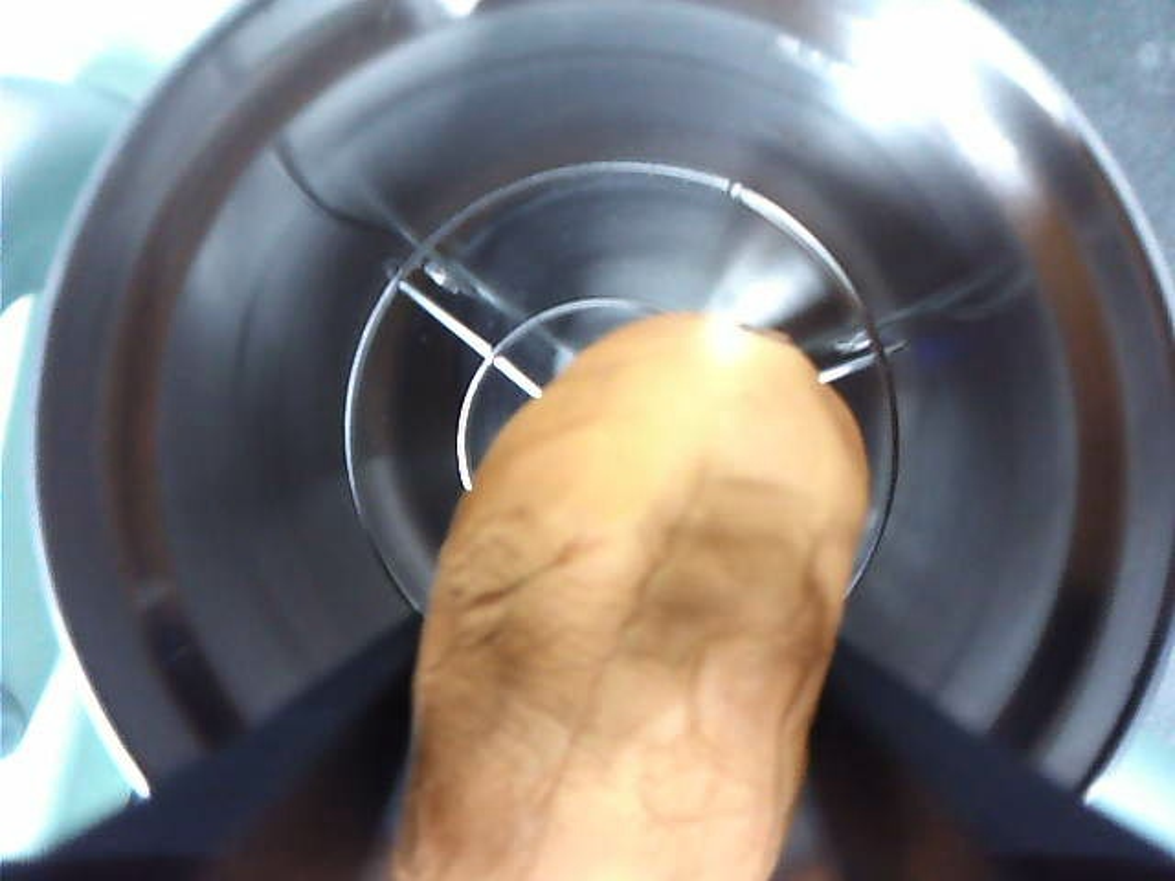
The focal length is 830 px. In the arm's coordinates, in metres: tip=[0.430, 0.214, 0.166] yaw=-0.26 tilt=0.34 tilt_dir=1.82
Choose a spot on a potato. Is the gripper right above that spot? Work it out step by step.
Potato: pixel (634, 624)
Spot straight below the gripper: (608, 636)
Offset right in the picture ~ 0.009 m
Offset up in the picture ~ 0.016 m
Picture right, in the arm's axes = (cos(yaw), sin(yaw)) = (cos(-0.26), sin(-0.26)) = (0.966, -0.257)
Picture up, in the arm's axes = (-sin(yaw), cos(yaw)) = (0.257, 0.966)
Move = offset right * picture right + offset up * picture up = 0.009 * (0.966, -0.257) + 0.016 * (0.257, 0.966) = (0.013, 0.013) m
Target = tip + move = (0.430, 0.214) + (0.013, 0.013) = (0.443, 0.227) m
Length of the move = sqrt(0.013**2 + 0.013**2) = 0.018 m
Lined up (within 0.02 m)? 0.018 < 0.02, so yes
